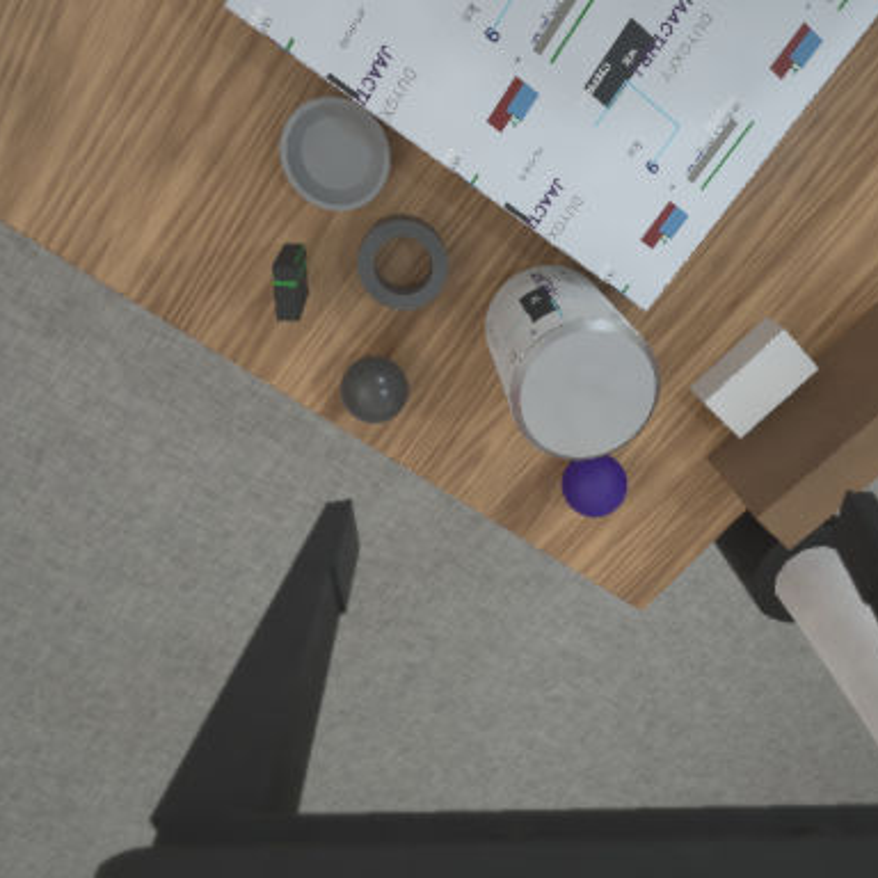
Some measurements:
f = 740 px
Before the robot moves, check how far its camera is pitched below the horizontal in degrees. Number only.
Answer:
63
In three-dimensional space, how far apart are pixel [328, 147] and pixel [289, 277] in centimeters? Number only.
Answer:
8
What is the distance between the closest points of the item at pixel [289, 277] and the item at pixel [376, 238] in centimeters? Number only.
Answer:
3
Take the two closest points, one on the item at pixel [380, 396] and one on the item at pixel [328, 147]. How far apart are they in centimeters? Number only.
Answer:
8
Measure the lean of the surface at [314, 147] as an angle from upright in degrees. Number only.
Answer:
89
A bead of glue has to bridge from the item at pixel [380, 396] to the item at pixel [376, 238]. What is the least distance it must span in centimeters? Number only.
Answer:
3
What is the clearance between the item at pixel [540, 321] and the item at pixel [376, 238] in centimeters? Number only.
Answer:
3
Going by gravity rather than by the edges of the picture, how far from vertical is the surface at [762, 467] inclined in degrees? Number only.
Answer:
0
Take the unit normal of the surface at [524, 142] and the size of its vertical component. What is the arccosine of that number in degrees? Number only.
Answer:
0
